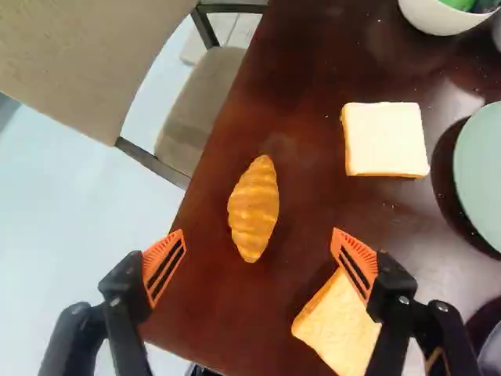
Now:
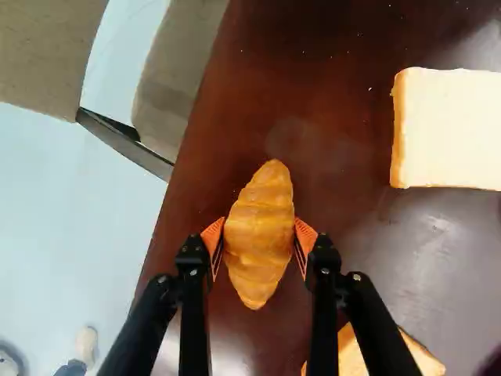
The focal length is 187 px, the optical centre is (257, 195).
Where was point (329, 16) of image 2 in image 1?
[299, 77]
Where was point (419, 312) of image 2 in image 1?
hidden
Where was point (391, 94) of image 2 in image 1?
[340, 119]
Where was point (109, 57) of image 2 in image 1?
[135, 107]
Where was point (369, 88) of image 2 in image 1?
[326, 116]
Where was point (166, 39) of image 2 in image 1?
[189, 93]
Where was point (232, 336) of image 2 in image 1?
[233, 297]
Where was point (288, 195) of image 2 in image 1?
[273, 176]
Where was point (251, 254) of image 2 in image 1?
[248, 212]
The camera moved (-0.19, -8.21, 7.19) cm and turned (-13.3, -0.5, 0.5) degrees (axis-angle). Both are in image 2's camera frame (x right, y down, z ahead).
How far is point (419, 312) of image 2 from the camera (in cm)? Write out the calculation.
Match in image 1: hidden, so can't triangulate
Depth ≈ 20.3 cm
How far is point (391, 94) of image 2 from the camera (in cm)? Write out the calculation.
Match in image 1: (340, 119)
Lens distortion: small
With the camera's turn undone = (340, 119) rotated by (13.3, 0.5, -0.5) degrees = (353, 61)
Disparity in x = 353 - 391 = -38 px
Pixels from centre = 353 - 257 = 96 px
Depth = (focal length · move right - pixels from centre · move ahead) / disparity = (187 · (-0.19) - 96 · 7.19) / (-38) = (-35.53 - 690.24) / (-38) = -725.77 / (-38) = 19.1 cm
